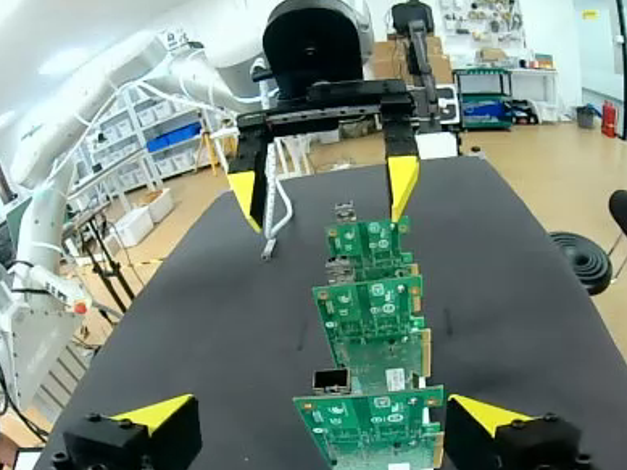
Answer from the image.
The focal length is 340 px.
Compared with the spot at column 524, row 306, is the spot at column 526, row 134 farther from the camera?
yes

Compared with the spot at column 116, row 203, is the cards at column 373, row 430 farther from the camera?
no

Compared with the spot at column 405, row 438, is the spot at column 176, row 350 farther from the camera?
yes

